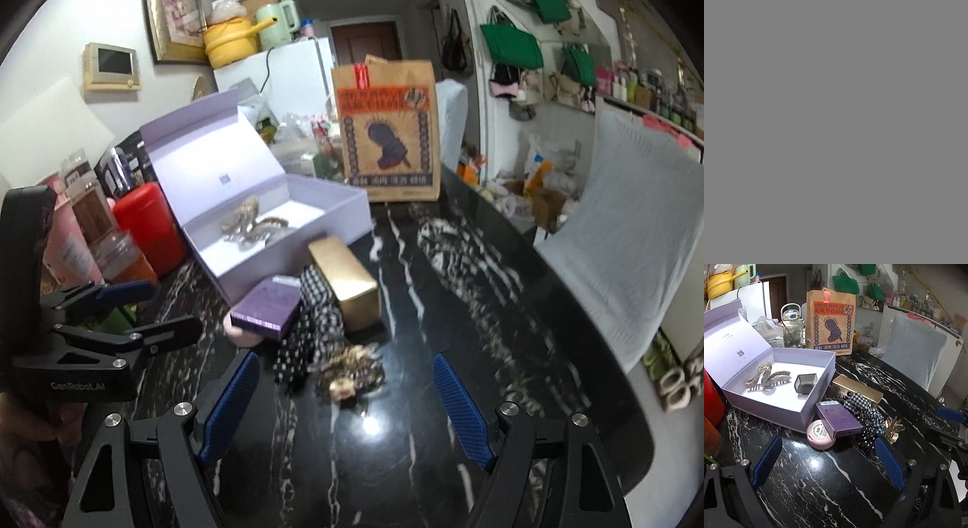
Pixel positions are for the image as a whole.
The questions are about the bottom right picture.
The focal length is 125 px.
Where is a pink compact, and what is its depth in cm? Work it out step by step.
Pixel: (821, 433)
Edges: (809, 424), (827, 448)
Apparent size = √((827 - 809)² + (448 - 424)²) = 30 px
True size ≈ 5.0 cm
Distance from the camera = focal length · true size / apparent size = 125 · 5.0 / 30 = 20.8 cm
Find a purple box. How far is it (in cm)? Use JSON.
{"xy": [838, 419], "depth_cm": 19.2}
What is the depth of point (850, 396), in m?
0.239
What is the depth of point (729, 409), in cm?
24.9
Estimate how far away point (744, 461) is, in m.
0.065
